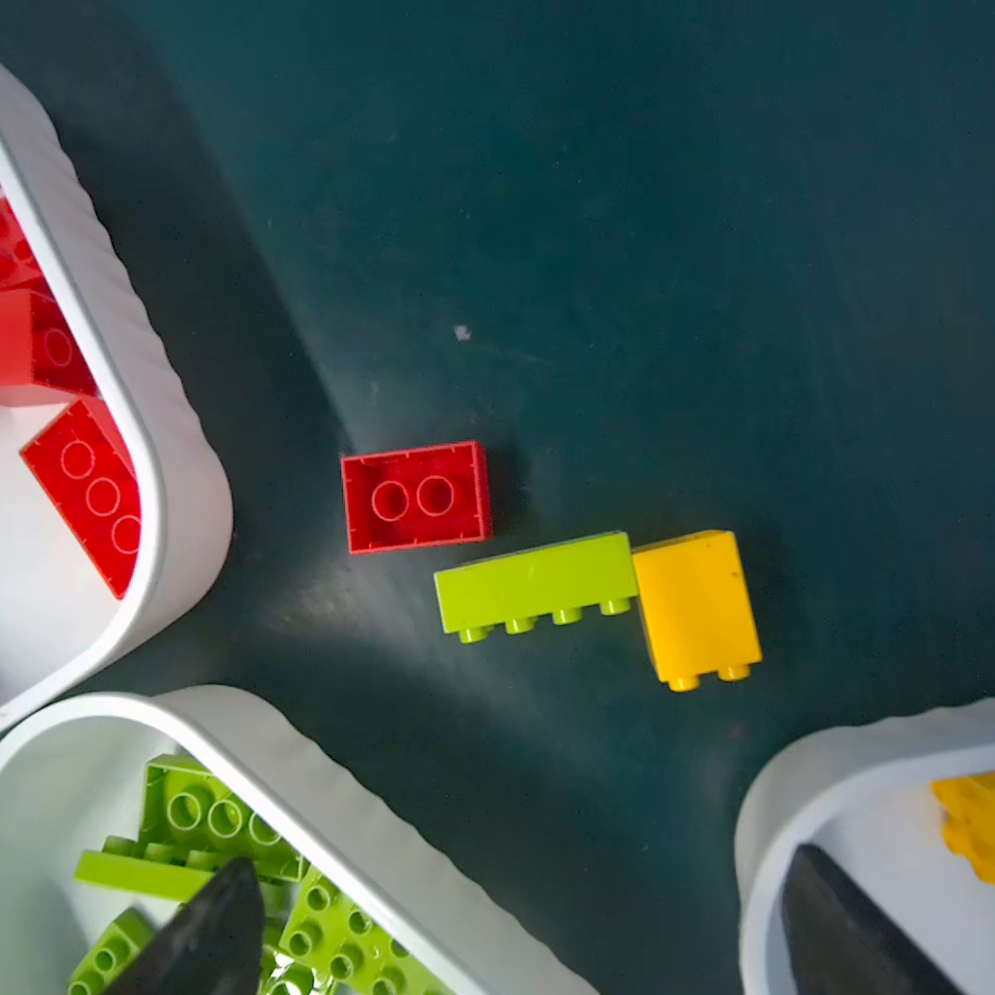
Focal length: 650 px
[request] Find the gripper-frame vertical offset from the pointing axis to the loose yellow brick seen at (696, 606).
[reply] Move 1.0 inches down.
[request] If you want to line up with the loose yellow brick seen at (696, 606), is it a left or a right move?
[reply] Right, judging by the image.
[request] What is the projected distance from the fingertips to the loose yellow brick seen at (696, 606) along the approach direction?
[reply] 4.1 inches ahead.
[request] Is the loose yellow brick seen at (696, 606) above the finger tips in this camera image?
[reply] Yes.
